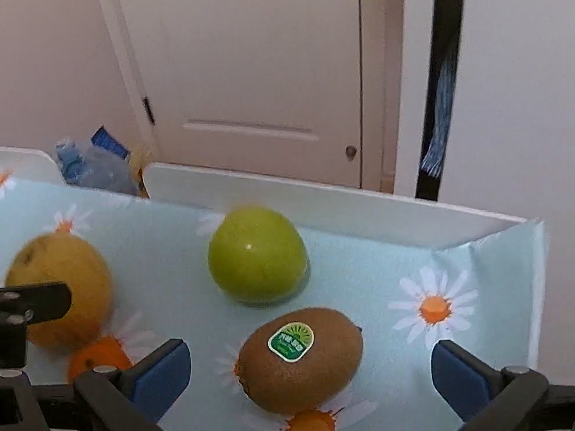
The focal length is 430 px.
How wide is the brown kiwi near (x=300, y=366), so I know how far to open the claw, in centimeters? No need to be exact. 7
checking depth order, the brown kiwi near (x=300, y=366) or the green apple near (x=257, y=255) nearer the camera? brown kiwi
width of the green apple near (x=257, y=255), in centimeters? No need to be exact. 6
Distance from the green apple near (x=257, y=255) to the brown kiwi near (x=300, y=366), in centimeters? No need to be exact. 7
